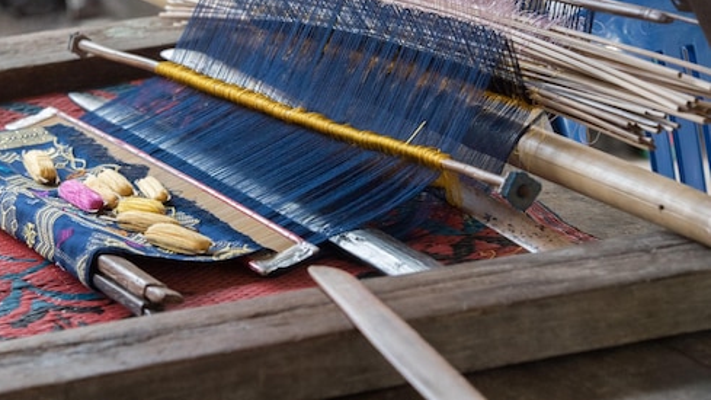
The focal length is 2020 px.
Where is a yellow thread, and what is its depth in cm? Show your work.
Pixel: (303, 117)
Endpoints: (157, 67), (451, 175)
Size in pixels = √((451 − 157)² + (175 − 67)²) = 313 px
Physical size ≈ 44.9 cm
Depth = focal length × physical size / size in pixels = 2020 × 44.9 / 313 = 289.8 cm
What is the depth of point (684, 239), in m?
2.535
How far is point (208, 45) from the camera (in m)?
3.214
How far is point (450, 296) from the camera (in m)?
2.399
